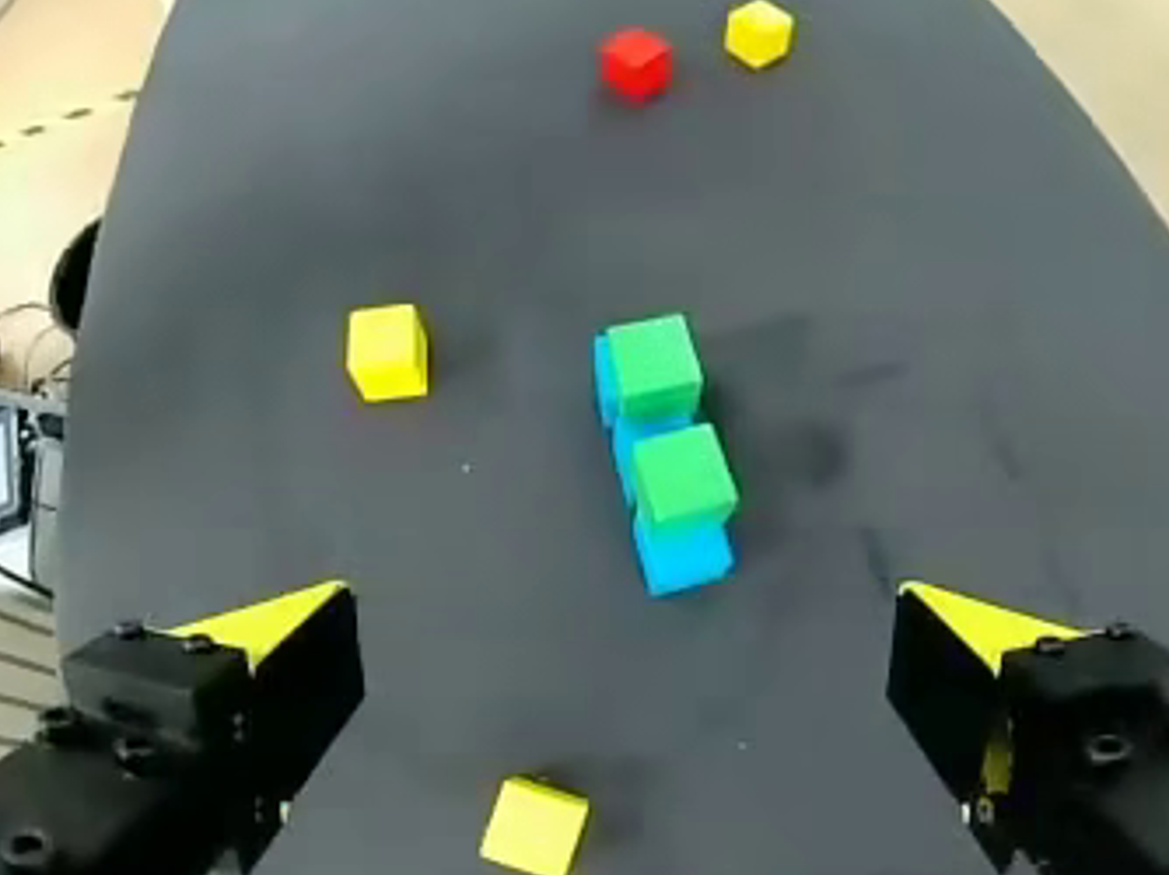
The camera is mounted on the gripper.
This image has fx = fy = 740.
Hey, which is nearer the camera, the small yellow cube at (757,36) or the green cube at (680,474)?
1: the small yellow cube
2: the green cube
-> 2
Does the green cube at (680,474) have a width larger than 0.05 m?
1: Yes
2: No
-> 2
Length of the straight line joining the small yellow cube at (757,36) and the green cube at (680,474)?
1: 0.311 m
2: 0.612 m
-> 1
